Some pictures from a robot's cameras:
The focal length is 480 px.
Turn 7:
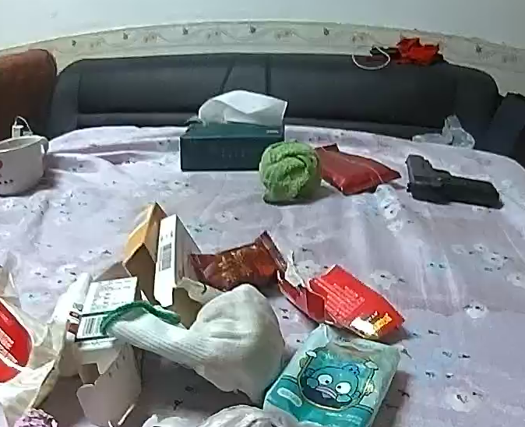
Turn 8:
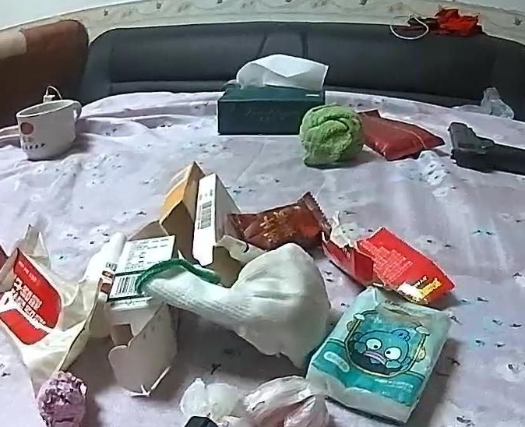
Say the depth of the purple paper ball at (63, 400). Looks like 0.201 m.
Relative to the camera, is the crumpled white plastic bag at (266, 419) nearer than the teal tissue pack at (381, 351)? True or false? True
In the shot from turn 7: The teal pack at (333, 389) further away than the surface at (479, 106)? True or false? False
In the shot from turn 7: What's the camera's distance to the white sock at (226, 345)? 0.236 m or so.
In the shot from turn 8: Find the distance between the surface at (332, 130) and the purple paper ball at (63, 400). It's about 0.398 m.
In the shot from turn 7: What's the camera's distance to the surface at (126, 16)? Somewhere near 1.986 m.
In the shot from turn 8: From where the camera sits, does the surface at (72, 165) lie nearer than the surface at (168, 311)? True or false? False
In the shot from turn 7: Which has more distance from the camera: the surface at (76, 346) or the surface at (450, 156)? That's the surface at (450, 156).
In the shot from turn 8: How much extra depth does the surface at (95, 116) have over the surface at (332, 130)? The gap is 0.205 m.
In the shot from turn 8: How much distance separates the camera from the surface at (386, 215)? Looks like 0.410 m.
